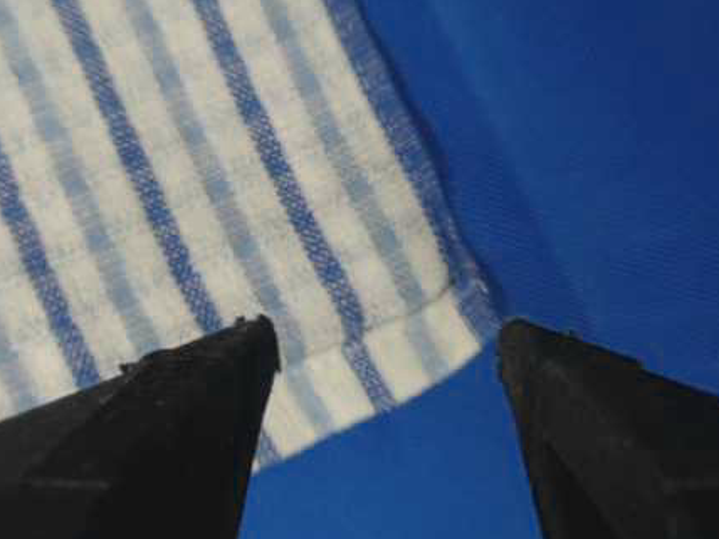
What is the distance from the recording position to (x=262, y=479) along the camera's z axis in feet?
0.75

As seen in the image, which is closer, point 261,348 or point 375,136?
point 261,348

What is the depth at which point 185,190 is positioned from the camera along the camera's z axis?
0.780 feet

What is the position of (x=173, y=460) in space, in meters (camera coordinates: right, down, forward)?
(-0.017, 0.017, 0.099)

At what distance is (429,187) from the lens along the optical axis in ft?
0.79

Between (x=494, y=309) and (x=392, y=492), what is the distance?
4.5 cm

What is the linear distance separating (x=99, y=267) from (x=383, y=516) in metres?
0.08

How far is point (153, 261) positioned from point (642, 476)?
15.8 centimetres

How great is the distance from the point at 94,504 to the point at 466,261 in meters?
0.16

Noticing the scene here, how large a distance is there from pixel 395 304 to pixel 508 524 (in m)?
0.05

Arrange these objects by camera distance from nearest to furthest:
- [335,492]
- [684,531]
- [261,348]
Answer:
1. [684,531]
2. [261,348]
3. [335,492]

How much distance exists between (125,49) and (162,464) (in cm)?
16.4

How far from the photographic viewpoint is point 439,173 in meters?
0.24

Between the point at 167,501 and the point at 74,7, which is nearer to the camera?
the point at 167,501

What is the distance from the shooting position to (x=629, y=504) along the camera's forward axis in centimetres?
9.8

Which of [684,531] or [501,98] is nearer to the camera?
[684,531]

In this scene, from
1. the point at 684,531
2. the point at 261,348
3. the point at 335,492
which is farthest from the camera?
the point at 335,492

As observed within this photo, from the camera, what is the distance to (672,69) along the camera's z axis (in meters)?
0.25

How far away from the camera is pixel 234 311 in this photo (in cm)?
23.4

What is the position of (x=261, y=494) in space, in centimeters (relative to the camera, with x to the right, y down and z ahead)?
(-2.1, 4.7, 22.9)

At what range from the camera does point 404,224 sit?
0.24 m

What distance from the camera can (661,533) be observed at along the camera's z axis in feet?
0.30

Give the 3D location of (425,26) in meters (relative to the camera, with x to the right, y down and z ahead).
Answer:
(0.015, -0.055, 0.246)
